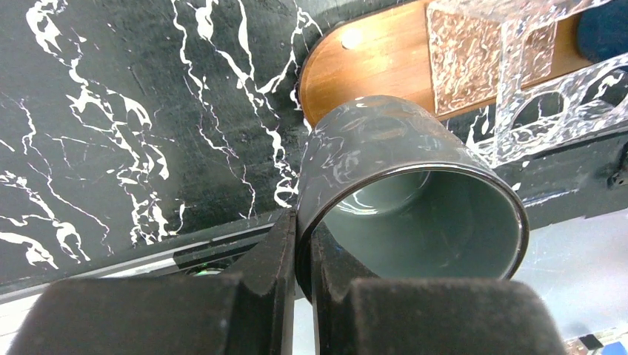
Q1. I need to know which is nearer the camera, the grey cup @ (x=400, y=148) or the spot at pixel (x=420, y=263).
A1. grey cup @ (x=400, y=148)

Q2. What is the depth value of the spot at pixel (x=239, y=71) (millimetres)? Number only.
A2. 252

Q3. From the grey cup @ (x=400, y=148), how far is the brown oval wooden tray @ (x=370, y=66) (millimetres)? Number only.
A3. 145

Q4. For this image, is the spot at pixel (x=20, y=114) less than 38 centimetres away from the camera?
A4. yes

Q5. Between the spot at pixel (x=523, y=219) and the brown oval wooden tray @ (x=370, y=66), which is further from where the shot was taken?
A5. brown oval wooden tray @ (x=370, y=66)

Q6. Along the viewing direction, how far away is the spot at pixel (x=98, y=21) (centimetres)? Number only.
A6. 21.7

